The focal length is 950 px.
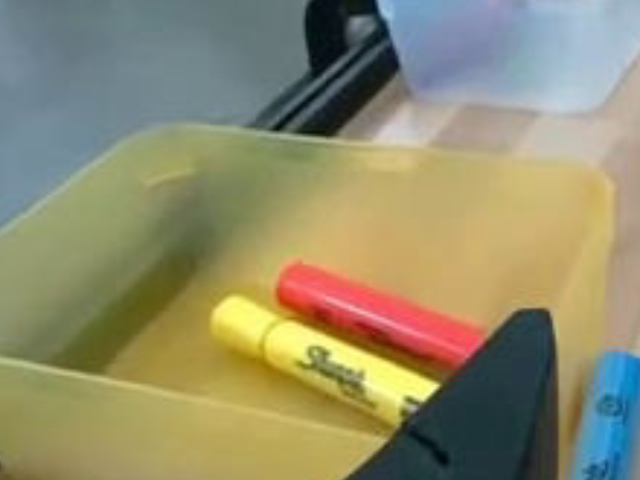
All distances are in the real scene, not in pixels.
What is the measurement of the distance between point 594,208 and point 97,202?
0.175 m

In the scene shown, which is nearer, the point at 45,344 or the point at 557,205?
the point at 557,205

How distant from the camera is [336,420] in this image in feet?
1.042

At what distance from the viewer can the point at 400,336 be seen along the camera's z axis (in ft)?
1.061

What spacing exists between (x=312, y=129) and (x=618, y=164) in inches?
5.93

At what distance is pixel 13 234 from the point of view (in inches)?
12.96

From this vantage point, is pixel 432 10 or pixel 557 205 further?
pixel 432 10

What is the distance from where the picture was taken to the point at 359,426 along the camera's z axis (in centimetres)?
31.2

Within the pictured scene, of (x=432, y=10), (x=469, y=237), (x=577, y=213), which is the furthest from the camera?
(x=432, y=10)

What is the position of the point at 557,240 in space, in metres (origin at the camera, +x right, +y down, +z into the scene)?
(0.080, 0.000, 0.311)

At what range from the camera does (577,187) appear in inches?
11.53

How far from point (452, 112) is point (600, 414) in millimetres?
244

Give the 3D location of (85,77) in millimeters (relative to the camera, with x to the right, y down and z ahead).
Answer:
(-621, -452, 2780)

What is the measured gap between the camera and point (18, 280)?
1.087ft

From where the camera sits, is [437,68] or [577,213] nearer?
[577,213]

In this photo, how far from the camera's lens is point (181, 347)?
36.3cm

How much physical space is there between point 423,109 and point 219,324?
7.57 inches

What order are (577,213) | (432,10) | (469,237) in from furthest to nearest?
(432,10) → (469,237) → (577,213)

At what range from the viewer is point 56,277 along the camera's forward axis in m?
0.345

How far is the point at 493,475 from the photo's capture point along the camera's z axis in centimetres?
6.9

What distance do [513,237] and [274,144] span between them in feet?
0.308

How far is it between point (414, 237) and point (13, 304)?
0.132 metres

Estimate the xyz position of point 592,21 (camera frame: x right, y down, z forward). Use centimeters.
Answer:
(12.7, -10.3, 42.8)
